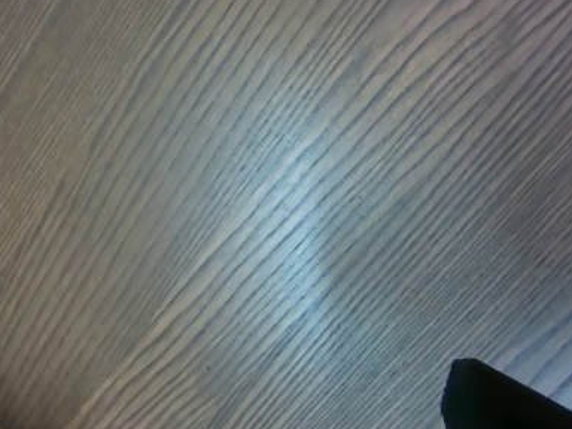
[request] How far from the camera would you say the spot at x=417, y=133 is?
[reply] 11.3 in
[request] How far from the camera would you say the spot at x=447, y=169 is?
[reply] 11.2 in
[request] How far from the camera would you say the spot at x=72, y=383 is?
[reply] 13.3 in
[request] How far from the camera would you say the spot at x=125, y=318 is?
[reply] 12.9 in
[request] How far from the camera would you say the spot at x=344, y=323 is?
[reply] 11.7 in
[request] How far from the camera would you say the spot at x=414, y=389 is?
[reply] 11.4 in
